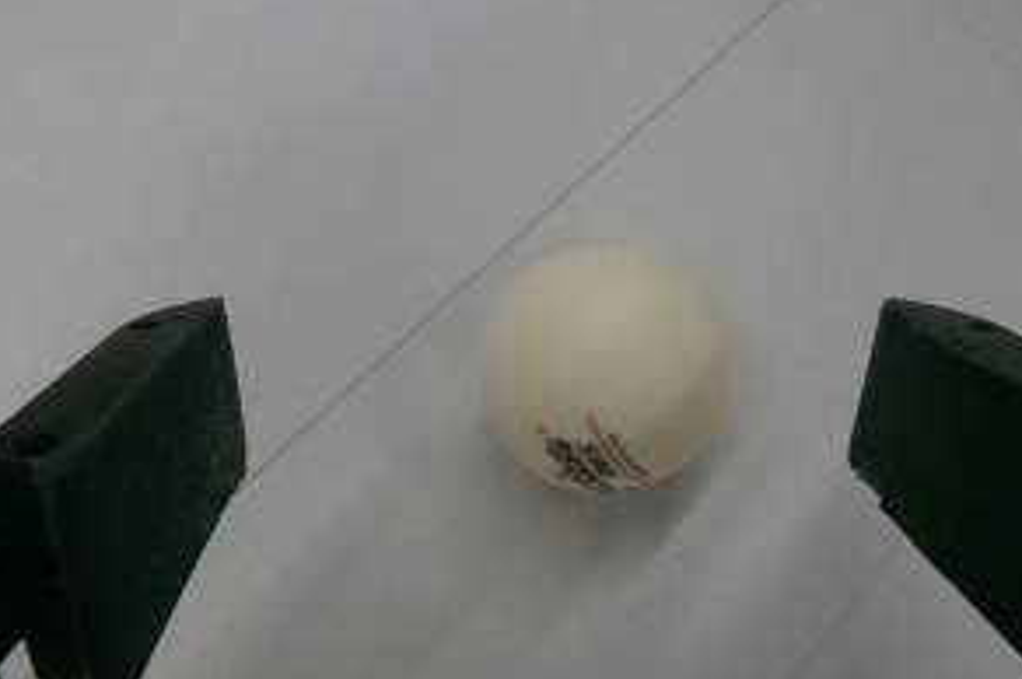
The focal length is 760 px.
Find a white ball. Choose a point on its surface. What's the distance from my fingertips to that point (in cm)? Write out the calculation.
Where the fingertips would meet: at (533, 373), depth ~ 10.8 cm
White ball: at (607, 330), depth ~ 10.5 cm
Ahead = object depth - fingertip depth = 10.5 - 10.8 = -0.3 cm
Right of the fingertips ~ 1.0 cm
Down from the fingertips ~ -0.6 cm
Distance = sqrt(ahead**2 + right**2 + down**2) = sqrt((-0.3)**2 + 1.0**2 + (-0.6)**2) = 1.2 cm
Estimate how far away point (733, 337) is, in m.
0.147
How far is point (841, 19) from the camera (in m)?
0.176
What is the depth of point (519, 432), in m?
0.110
